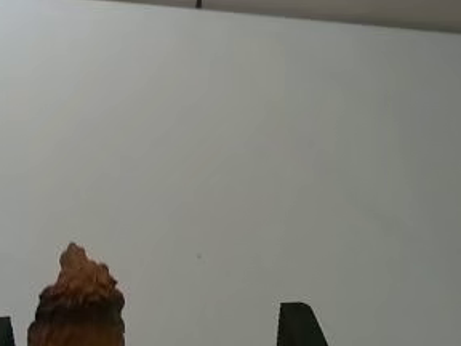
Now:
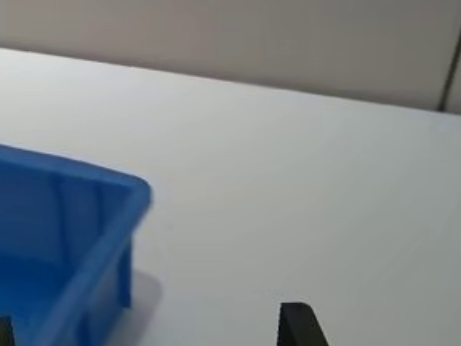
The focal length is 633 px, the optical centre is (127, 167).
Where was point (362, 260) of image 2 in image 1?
[107, 150]
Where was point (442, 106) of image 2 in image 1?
[198, 1]
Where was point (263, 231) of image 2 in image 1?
[11, 133]
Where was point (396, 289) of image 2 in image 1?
[137, 173]
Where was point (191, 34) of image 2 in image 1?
out of view
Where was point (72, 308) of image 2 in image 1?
out of view
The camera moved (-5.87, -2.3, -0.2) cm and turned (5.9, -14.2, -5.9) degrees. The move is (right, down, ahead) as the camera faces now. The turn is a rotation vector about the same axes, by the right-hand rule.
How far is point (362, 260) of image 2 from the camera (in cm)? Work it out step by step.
In image 1: (107, 150)
Lens distortion: small
Corrected for the turn = (107, 150) rotated by (-5.9, 14.2, 5.9) degrees = (265, 222)
Shift in x = 265 − 362 = -97 px
Pixels from centre = 265 − 127 = 138 px
Depth = (focal length × move right − pixels from centre × move ahead) ÷ shift = (633 × (-5.87) − 138 × (-0.2)) ÷ (-97) = (-3715.71 − (-27.6)) ÷ (-97) = -3688.11 ÷ (-97) = 38.0 cm
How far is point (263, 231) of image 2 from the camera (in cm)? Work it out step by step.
In image 1: (11, 133)
Lens distortion: small
Corrected for the turn = (11, 133) rotated by (-5.9, 14.2, 5.9) degrees = (170, 195)
Shift in x = 170 − 263 = -93 px
Pixels from centre = 170 − 127 = 43 px
Depth = (focal length × move right − pixels from centre × move ahead) ÷ shift = (633 × (-5.87) − 43 × (-0.2)) ÷ (-93) = (-3715.71 − (-8.6)) ÷ (-93) = -3707.11 ÷ (-93) = 39.9 cm
